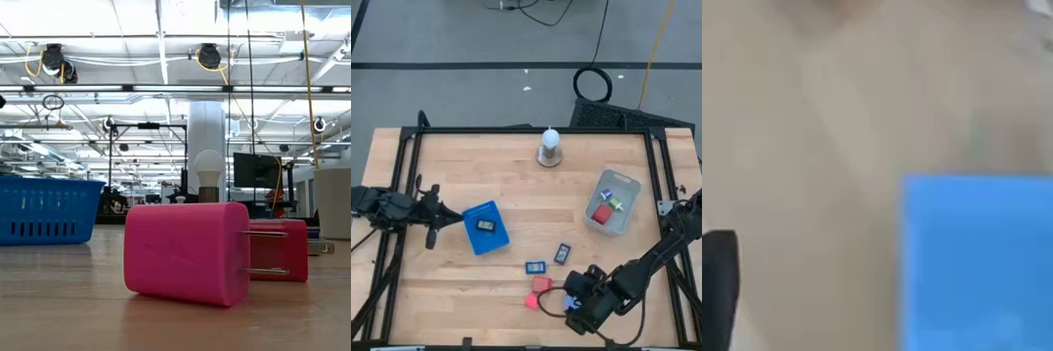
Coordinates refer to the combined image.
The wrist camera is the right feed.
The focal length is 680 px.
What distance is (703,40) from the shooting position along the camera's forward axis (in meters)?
0.197

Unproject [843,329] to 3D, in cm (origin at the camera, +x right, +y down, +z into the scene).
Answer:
(-1.0, 4.2, 18.9)

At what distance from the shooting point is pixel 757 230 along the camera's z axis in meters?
0.195

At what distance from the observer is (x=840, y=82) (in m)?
0.186

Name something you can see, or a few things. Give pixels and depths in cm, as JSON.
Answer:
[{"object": "light-blue block", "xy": [1005, 303], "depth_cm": 14.4}]

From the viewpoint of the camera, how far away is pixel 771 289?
194 millimetres

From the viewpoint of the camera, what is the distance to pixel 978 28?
174mm

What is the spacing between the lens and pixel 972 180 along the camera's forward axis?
14.5 cm

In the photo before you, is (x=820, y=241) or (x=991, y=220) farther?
(x=820, y=241)

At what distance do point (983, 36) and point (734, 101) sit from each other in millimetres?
74

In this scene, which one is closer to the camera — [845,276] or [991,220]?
[991,220]

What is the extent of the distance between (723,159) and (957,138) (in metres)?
0.069

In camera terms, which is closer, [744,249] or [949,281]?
[949,281]

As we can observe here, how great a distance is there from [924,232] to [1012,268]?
20 millimetres

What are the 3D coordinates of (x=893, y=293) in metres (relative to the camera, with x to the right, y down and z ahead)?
(0.004, 0.032, 0.184)

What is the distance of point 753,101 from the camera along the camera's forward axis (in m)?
0.194

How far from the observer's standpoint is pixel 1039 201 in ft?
0.461

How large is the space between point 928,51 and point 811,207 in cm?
5.4
